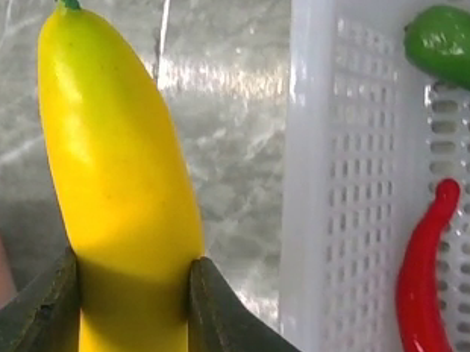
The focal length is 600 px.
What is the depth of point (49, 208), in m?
0.38
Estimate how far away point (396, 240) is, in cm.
28.3
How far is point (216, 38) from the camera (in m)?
0.33
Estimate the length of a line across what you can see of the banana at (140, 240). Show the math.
Real size ≈ 3.1 cm
Edge pixels: (72, 245), (202, 237)
Size in pixels = √((202 − 72)² + (245 − 237)²) = 130 px
